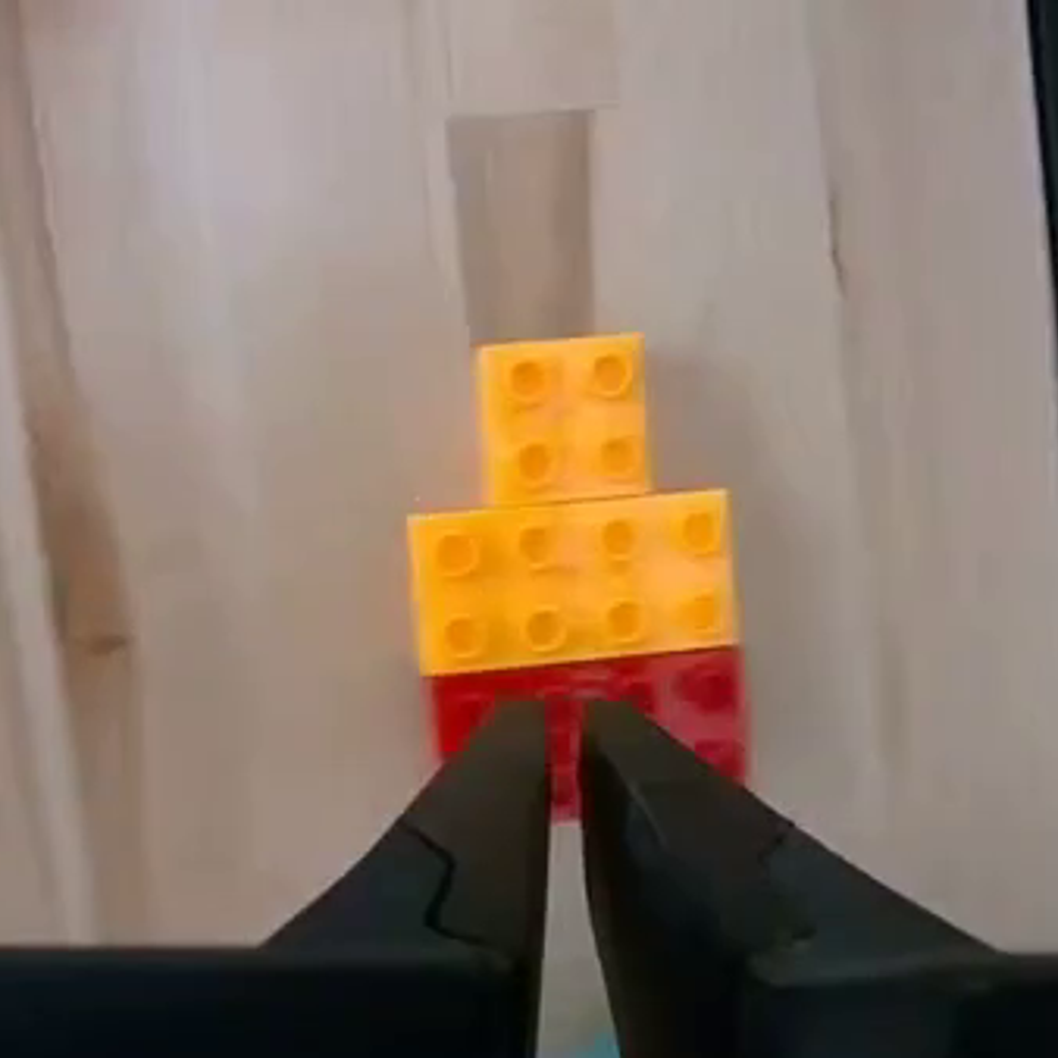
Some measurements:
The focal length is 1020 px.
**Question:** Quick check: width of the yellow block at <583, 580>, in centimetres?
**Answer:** 3.0

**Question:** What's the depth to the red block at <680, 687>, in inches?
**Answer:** 8.0

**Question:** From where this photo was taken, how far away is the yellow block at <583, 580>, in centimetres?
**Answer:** 20.0

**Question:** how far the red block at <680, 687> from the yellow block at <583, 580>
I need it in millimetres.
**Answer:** 29

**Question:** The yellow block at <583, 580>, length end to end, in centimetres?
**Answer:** 6.3

